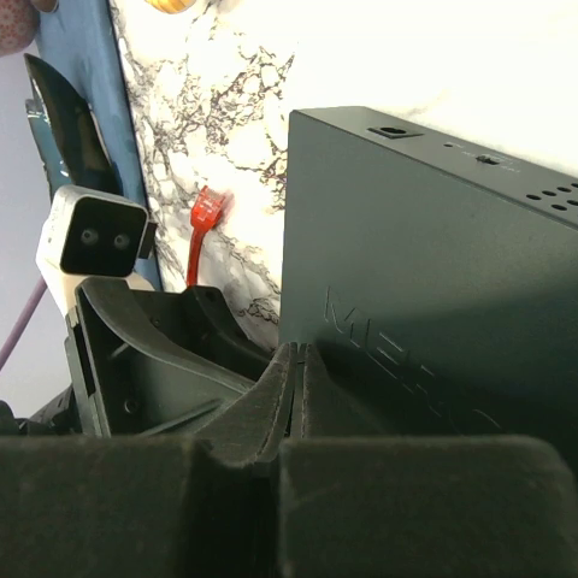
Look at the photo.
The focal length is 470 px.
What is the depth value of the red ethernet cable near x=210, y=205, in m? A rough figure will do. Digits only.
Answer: 0.25
